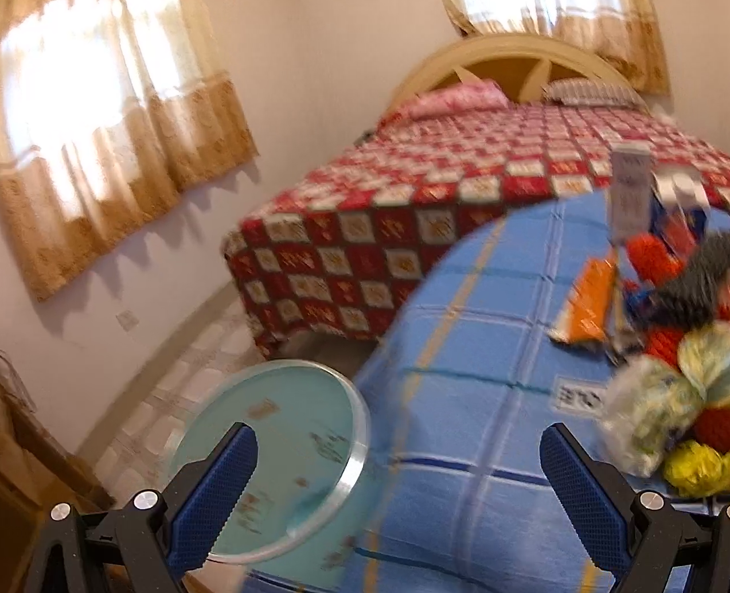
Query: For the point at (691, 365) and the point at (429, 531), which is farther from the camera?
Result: The point at (429, 531).
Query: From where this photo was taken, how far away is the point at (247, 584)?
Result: 14 inches.
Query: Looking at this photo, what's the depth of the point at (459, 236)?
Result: 29 inches.
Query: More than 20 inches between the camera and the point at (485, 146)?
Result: Yes.
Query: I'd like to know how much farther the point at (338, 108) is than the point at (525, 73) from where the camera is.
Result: 29 inches.
